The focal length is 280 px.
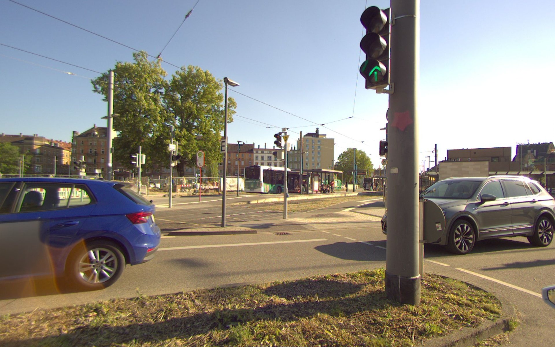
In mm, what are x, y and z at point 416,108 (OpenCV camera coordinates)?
(1484, -698, 3078)

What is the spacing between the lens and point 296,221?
34.8ft

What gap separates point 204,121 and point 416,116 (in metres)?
44.9

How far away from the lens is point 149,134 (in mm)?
50784

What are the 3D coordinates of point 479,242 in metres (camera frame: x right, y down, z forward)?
(4.85, 1.56, 6.92)

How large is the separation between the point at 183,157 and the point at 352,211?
40.1 meters

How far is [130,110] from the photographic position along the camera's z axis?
136 feet

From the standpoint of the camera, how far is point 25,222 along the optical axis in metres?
3.46

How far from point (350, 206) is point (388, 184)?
43.4 ft

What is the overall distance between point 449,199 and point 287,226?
4938 mm

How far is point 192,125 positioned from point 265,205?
31255mm

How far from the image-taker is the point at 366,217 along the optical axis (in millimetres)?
12155

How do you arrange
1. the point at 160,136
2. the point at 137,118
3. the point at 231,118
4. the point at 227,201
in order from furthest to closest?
the point at 231,118 > the point at 160,136 > the point at 137,118 > the point at 227,201

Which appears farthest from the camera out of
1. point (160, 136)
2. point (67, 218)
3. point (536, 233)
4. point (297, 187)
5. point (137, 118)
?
point (160, 136)

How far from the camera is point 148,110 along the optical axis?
42.1 metres

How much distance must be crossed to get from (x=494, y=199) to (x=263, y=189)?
25.5m

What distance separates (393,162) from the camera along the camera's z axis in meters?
3.20

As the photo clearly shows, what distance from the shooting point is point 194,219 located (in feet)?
36.9

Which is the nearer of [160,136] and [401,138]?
[401,138]

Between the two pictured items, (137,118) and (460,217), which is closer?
(460,217)

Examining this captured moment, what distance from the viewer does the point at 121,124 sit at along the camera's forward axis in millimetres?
42048

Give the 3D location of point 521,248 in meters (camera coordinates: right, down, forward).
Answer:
(5.44, 1.57, 6.39)

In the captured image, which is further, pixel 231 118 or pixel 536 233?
pixel 231 118
